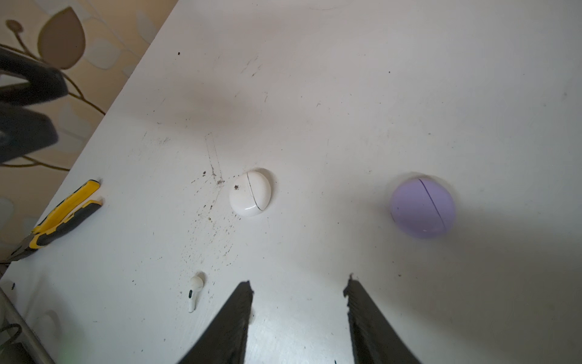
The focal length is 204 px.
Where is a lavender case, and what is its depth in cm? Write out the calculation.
Location: (421, 208)
Edges: (404, 231), (441, 185)
Span in the image = sqrt((441 - 404)^2 + (231 - 185)^2) = 59 px
True span ≈ 4.9 cm
Depth = focal length * true span / span in the image = 204 * 4.9 / 59 = 16.9 cm
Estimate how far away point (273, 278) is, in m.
0.210
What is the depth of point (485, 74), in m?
0.216
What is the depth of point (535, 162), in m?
0.177
